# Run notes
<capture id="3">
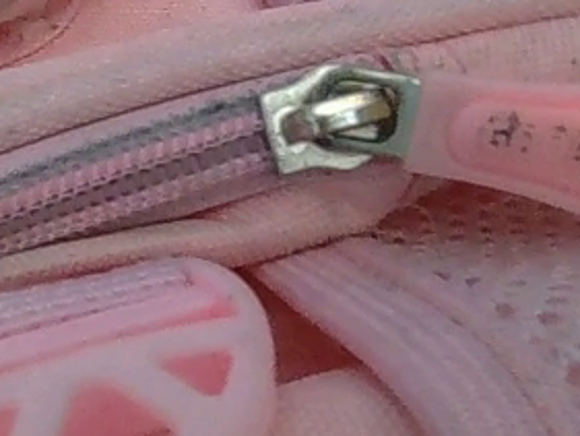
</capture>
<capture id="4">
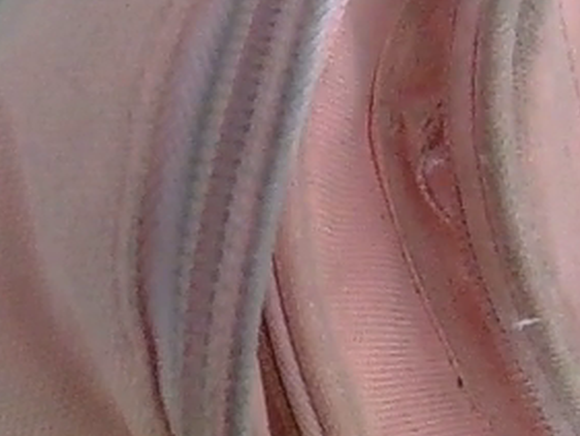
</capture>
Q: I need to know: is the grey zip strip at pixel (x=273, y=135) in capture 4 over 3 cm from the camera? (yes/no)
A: yes
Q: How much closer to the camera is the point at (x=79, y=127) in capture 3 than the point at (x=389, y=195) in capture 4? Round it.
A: 5 cm
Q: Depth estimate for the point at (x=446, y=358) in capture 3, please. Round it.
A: 7 cm
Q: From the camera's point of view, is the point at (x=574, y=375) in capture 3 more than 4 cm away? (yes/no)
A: yes
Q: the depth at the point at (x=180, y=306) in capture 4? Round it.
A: 7 cm
